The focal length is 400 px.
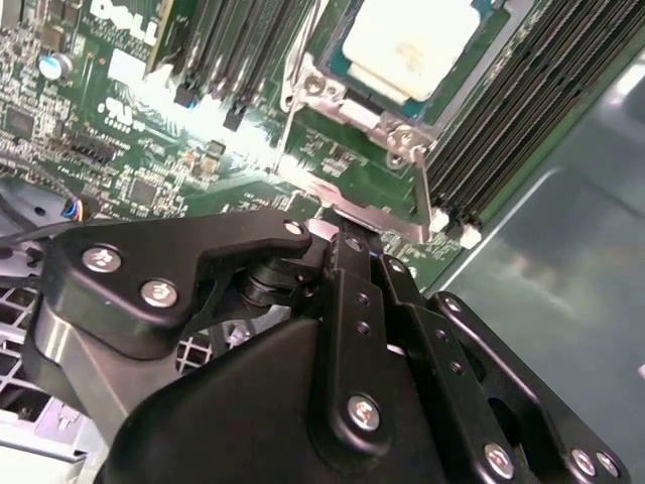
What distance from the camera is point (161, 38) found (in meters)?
0.133

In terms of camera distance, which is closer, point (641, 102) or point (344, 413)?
point (344, 413)

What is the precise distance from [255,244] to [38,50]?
0.140 meters

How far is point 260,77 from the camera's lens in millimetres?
169

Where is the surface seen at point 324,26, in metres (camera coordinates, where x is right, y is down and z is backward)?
(0.001, -0.084, -0.158)

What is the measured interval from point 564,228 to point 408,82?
9.1 cm

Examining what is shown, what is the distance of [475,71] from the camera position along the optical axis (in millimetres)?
169

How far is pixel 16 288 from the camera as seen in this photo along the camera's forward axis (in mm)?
218

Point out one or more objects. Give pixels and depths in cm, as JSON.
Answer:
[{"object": "bright metal latch bar", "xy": [353, 214], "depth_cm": 15.0}]

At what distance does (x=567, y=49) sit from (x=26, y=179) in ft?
0.834

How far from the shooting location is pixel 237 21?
15.7 cm

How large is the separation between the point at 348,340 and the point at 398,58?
12.6cm

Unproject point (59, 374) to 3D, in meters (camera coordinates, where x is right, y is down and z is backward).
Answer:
(-0.051, 0.026, -0.077)

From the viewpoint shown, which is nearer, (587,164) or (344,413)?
(344,413)

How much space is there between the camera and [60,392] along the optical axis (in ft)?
0.261

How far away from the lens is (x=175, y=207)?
20.3cm

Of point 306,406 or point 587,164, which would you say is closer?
point 306,406

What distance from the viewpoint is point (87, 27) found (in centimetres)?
15.8
